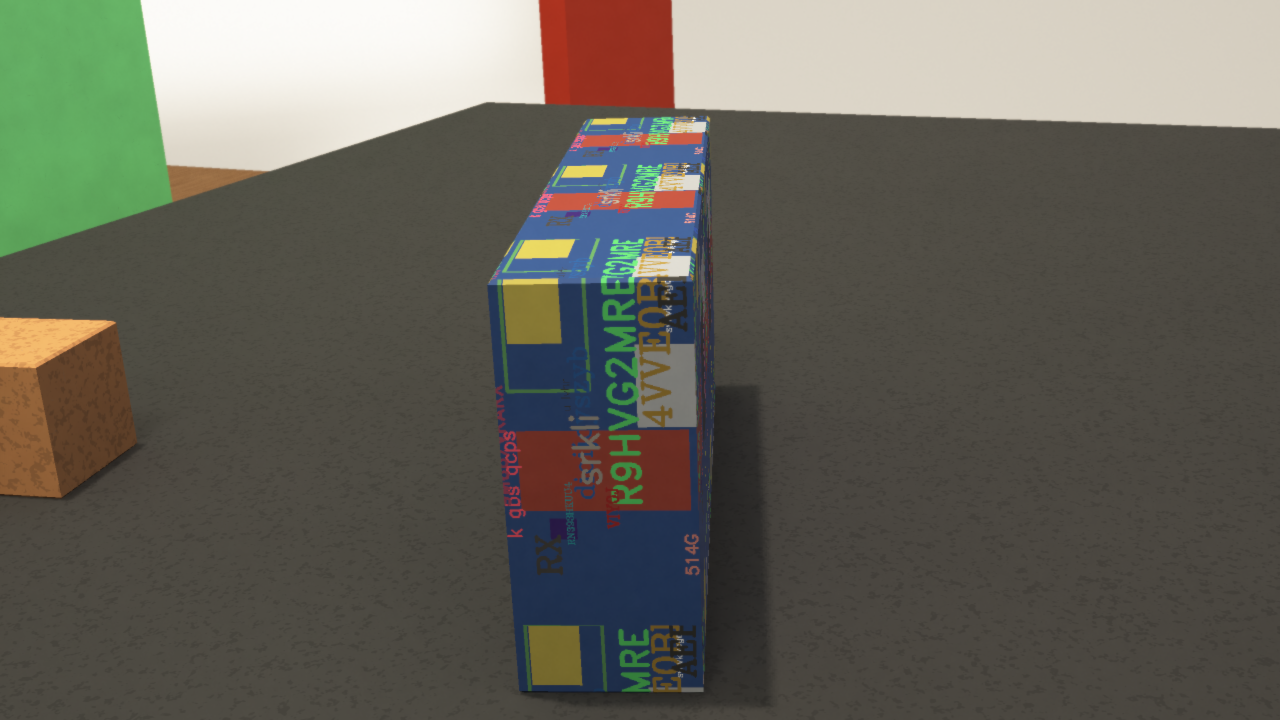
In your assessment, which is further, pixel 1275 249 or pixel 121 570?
pixel 1275 249

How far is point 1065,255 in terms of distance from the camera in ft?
1.892

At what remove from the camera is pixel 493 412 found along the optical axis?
0.432m

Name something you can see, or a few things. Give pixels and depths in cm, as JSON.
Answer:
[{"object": "box", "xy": [610, 411], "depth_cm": 25.9}]

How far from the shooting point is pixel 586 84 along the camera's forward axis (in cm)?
248.0

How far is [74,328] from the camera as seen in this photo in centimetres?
39.8

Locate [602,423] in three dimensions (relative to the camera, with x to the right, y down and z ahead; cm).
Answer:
(-0.7, 1.2, 26.0)

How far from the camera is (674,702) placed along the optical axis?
277 millimetres

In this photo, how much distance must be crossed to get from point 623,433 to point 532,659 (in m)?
0.054

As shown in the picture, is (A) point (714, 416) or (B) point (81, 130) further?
(B) point (81, 130)

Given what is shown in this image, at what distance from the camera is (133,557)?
347 millimetres

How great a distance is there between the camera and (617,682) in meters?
0.279

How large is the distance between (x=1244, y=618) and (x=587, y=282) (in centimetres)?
16.6

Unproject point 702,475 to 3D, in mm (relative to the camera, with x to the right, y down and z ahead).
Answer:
(13, 25, 292)

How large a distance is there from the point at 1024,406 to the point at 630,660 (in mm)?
192

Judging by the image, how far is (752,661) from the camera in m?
0.290

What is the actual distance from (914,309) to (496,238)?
21.6 cm

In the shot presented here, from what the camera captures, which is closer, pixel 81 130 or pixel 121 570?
pixel 121 570
